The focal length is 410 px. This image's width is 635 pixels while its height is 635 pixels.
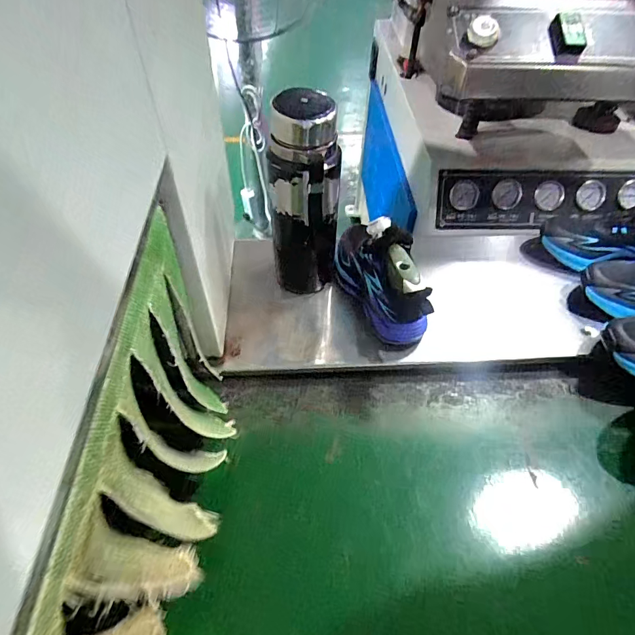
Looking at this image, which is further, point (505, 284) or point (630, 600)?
point (505, 284)

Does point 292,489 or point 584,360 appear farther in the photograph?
point 584,360

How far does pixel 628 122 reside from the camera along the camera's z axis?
826mm

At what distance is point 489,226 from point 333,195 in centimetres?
44.4

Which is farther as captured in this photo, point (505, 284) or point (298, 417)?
point (505, 284)

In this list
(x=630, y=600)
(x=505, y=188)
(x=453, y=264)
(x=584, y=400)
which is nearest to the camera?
(x=630, y=600)

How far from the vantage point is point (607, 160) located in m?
0.765

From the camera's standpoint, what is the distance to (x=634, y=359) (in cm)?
47.3

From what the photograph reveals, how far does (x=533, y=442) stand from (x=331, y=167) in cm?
38.0

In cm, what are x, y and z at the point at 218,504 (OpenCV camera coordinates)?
(-10.3, 19.4, 43.1)

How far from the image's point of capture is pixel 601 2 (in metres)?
0.544

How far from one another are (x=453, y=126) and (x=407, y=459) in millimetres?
704

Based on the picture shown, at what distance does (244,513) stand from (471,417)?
0.277m

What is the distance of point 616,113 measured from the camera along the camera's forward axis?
2.646 feet

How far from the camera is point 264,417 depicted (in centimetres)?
47.6

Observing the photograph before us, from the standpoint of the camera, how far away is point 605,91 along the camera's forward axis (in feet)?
1.808

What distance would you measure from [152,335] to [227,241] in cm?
27.1

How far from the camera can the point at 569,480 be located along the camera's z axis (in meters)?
0.450

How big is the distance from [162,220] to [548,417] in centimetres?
47.3

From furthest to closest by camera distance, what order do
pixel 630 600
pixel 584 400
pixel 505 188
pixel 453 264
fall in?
pixel 505 188
pixel 453 264
pixel 584 400
pixel 630 600

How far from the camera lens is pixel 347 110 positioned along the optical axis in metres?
2.591

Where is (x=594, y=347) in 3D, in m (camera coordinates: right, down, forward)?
(0.351, 0.038, 0.526)

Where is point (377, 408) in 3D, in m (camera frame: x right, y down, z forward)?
(0.071, 0.108, 0.490)
